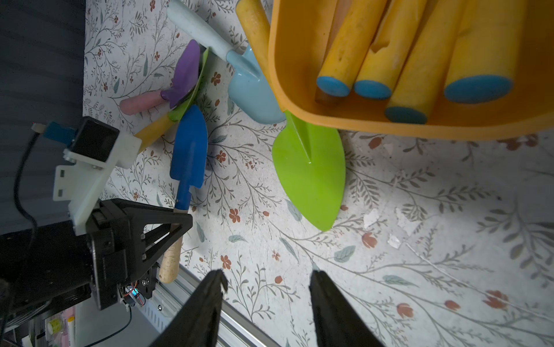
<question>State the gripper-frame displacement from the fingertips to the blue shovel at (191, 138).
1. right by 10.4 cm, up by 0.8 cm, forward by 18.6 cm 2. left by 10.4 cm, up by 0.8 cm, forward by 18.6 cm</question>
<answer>2</answer>
